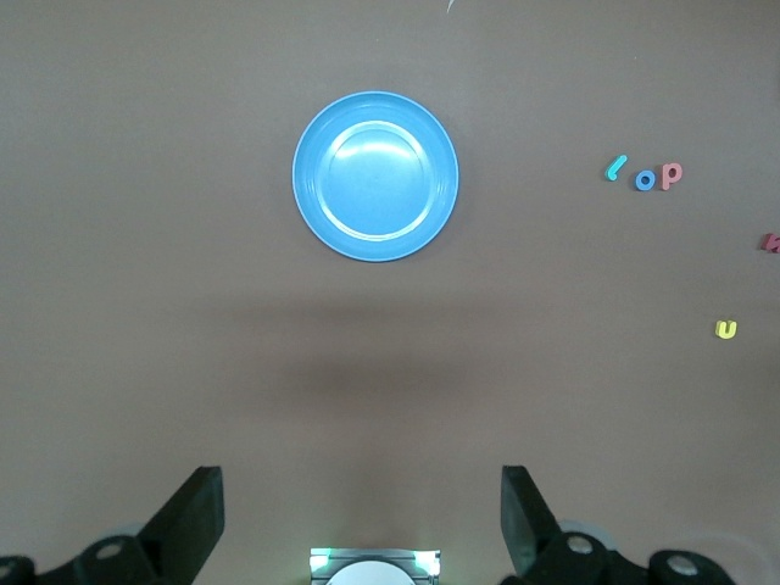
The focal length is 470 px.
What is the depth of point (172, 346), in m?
0.621
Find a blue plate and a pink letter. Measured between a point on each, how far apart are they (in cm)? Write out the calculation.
Blue plate: at (374, 163), depth ~ 57.4 cm
Pink letter: at (670, 171), depth ~ 59.6 cm
Offset in the image plane ~ 37.5 cm
Depth offset = 59.6 - 57.4 = 2.2 cm
Straight-line distance = sqrt(offset in the image plane**2 + depth offset**2) = sqrt(37.5**2 + 2.2**2) = 37.6 cm
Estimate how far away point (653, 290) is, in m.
0.632
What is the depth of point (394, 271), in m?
0.612
